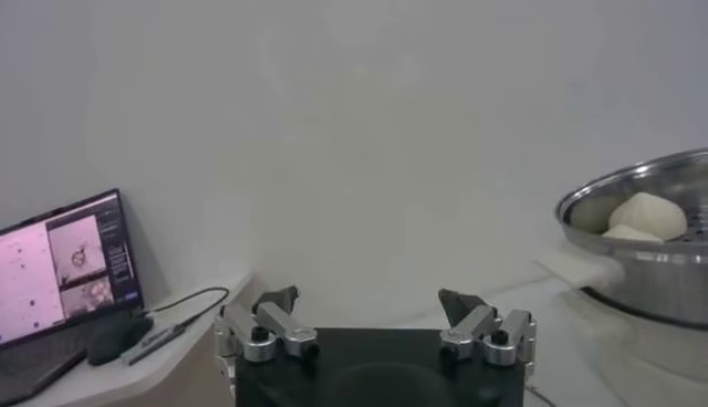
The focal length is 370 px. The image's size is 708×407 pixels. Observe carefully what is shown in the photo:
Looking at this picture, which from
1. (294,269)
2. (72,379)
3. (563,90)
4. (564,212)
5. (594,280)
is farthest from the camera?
(294,269)

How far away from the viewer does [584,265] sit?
0.353 metres

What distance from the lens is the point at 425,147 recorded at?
68.5 centimetres

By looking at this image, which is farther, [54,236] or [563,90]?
[54,236]

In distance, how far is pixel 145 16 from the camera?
70.3cm

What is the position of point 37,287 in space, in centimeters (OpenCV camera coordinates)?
(-68.2, 17.5, 77.1)

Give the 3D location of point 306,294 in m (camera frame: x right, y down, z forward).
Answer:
(-0.101, 0.187, 0.758)

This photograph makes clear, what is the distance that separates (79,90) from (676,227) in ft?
3.389

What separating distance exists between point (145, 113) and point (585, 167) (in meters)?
0.858

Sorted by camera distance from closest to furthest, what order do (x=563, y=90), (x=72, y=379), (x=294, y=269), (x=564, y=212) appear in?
(x=564, y=212) → (x=72, y=379) → (x=563, y=90) → (x=294, y=269)

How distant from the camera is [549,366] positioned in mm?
496

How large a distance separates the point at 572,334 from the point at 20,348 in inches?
40.00

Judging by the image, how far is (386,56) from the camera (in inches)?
26.20

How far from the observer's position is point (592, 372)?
464 millimetres

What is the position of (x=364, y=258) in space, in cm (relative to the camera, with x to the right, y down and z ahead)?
(1.8, 10.7, 73.3)

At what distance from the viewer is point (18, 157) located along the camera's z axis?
0.782 meters

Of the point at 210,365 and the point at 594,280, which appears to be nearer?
the point at 594,280

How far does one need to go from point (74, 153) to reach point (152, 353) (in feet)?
1.712

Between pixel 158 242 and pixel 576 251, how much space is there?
0.765m

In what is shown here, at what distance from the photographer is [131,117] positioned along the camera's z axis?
0.739 meters

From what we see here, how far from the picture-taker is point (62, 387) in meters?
0.490

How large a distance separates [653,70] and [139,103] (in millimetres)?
950
